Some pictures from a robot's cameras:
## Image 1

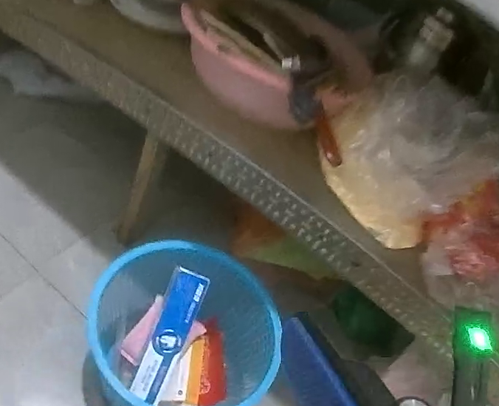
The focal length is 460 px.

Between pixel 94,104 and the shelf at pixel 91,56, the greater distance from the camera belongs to pixel 94,104.
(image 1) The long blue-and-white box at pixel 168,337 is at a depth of 23.8 inches.
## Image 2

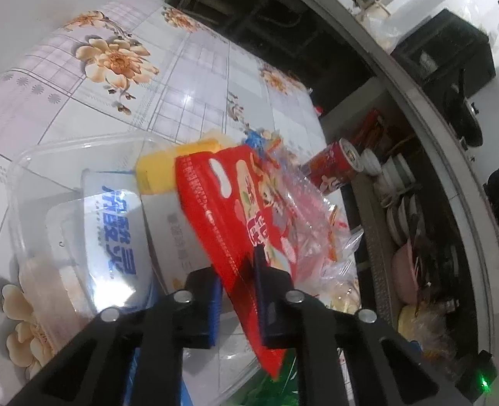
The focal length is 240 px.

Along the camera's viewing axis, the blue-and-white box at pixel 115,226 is 5.6 inches out.
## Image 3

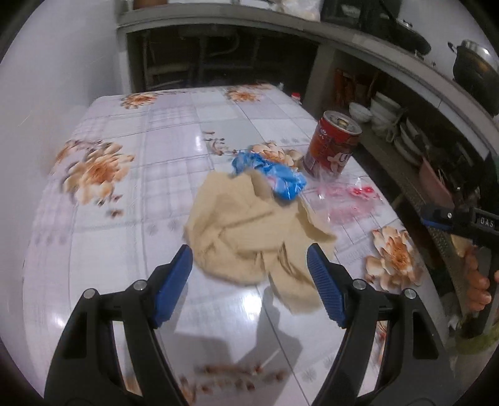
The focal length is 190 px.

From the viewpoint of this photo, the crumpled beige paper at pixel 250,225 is 7.8 inches away.
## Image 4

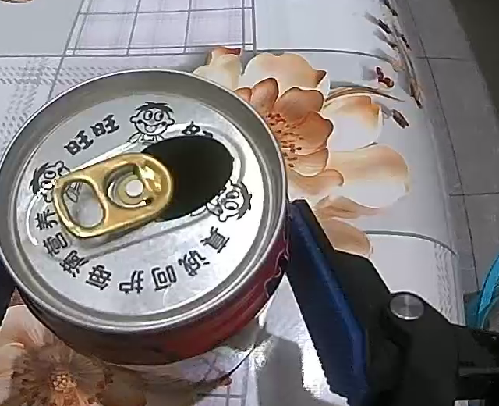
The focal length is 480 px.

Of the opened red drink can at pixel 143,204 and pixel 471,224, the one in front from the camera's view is the opened red drink can at pixel 143,204.
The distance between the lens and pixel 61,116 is 4.2 inches.
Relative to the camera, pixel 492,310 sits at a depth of 16.5 inches.
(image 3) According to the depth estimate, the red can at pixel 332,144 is 9.0 inches from the camera.
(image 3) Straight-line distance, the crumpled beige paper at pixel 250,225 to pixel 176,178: 4.6 inches.
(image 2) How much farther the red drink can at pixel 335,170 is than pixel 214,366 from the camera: 6.1 inches.
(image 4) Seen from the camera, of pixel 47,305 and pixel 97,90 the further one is pixel 97,90.
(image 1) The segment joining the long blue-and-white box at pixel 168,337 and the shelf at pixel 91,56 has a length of 16.1 inches.
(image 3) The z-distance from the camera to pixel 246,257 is 7.1 inches.
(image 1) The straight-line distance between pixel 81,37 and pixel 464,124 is 21.1 inches.
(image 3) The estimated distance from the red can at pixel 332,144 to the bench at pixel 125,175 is 11.2 inches.
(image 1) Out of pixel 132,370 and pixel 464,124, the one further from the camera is pixel 132,370.
